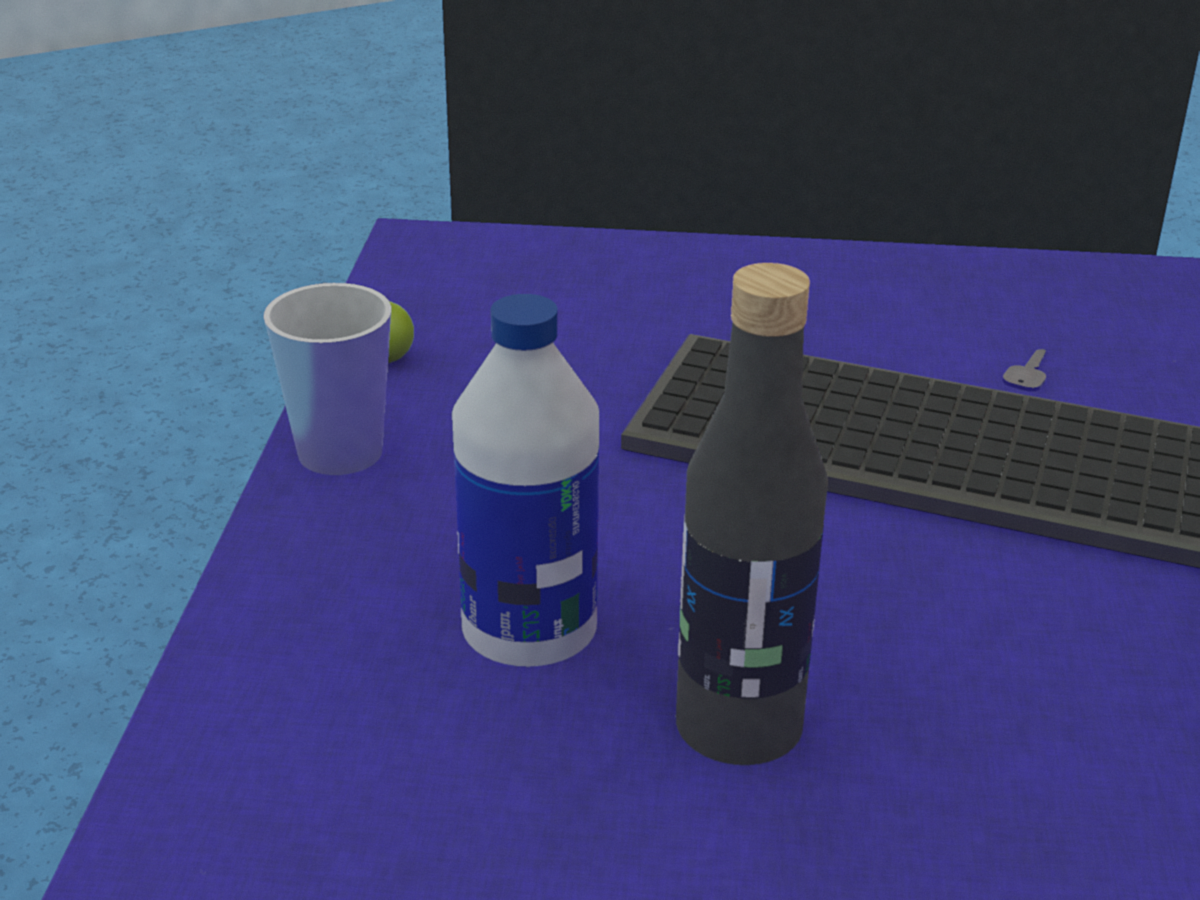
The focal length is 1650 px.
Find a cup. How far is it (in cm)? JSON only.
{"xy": [332, 372], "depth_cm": 90.3}
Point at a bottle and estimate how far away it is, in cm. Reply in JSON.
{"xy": [753, 537], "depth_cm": 68.2}
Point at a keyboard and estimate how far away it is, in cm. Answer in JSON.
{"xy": [963, 451], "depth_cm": 94.7}
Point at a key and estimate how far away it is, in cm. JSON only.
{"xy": [1026, 374], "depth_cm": 104.7}
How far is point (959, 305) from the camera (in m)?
1.133
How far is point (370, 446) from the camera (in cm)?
94.8
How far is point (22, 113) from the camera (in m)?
3.144
